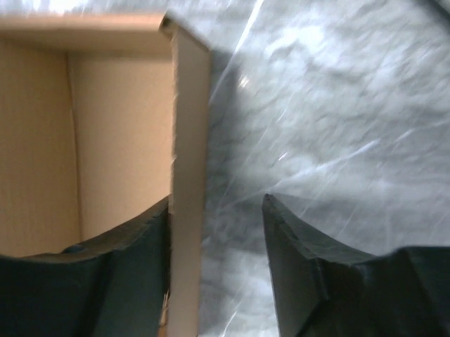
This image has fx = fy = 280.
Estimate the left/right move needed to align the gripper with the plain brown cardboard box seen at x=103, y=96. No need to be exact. 7 cm left
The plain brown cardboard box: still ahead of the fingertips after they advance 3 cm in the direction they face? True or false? true
